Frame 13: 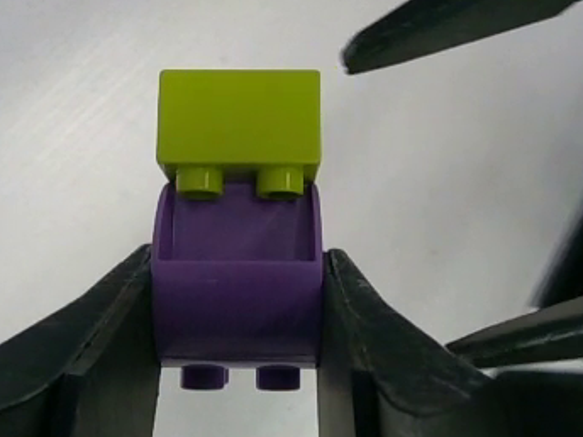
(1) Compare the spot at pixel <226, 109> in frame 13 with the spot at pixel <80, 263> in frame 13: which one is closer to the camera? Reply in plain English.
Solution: Of the spot at pixel <226, 109> in frame 13 and the spot at pixel <80, 263> in frame 13, the camera is closer to the spot at pixel <226, 109> in frame 13.
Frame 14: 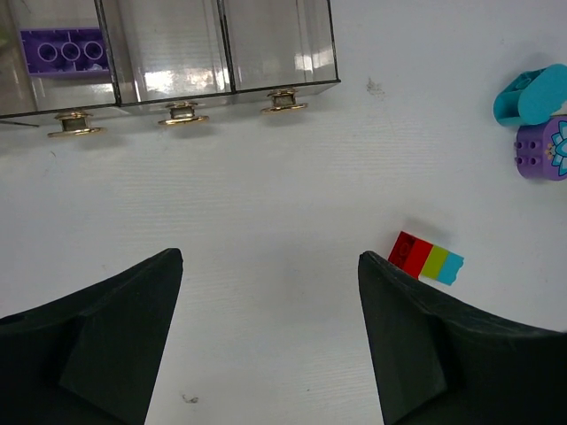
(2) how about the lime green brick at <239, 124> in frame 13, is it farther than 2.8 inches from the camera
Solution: yes
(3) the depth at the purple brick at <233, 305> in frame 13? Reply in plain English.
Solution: The photo places the purple brick at <233, 305> in frame 13 at a depth of 4.7 inches.
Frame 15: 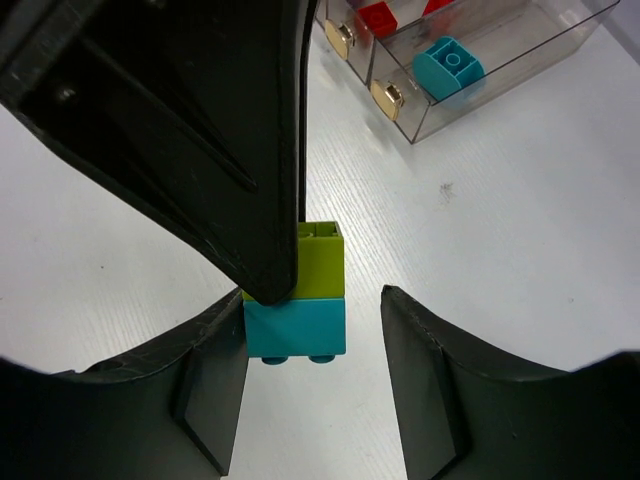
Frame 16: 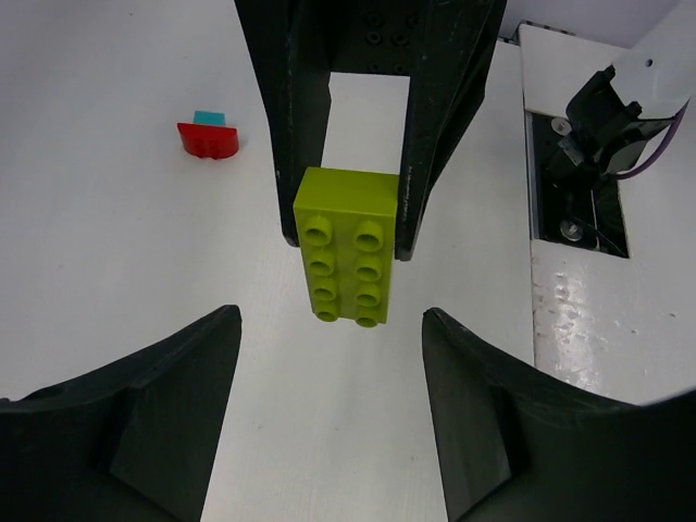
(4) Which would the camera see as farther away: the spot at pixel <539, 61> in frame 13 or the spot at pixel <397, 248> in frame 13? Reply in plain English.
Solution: Comparing how far the spot at pixel <539, 61> in frame 13 and the spot at pixel <397, 248> in frame 13 are from the camera, the farther is the spot at pixel <539, 61> in frame 13.
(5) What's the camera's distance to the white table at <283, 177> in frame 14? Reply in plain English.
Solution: The photo places the white table at <283, 177> in frame 14 at a depth of 12.7 inches.
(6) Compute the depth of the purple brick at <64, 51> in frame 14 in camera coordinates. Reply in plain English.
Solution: The purple brick at <64, 51> in frame 14 appears at a camera distance of 10.0 inches.
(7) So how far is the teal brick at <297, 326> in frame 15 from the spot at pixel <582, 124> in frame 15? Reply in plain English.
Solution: A string stretched from the teal brick at <297, 326> in frame 15 to the spot at pixel <582, 124> in frame 15 would measure 15.7 inches.
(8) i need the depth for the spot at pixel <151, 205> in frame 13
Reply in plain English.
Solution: The camera sees the spot at pixel <151, 205> in frame 13 at a depth of 14.1 inches.
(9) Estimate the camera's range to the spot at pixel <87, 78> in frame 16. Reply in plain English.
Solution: Along the camera's viewing axis, the spot at pixel <87, 78> in frame 16 is 19.5 inches out.
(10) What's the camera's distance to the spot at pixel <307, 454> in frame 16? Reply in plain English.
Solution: The estimated depth of the spot at pixel <307, 454> in frame 16 from the camera is 14.5 inches.
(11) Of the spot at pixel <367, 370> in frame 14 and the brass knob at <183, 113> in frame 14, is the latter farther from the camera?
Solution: no
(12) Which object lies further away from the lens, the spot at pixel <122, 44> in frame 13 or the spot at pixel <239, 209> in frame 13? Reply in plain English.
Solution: Of the spot at pixel <122, 44> in frame 13 and the spot at pixel <239, 209> in frame 13, the one with the larger depth is the spot at pixel <122, 44> in frame 13.
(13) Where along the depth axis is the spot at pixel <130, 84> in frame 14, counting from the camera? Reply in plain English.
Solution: The photo places the spot at pixel <130, 84> in frame 14 at a depth of 11.3 inches.
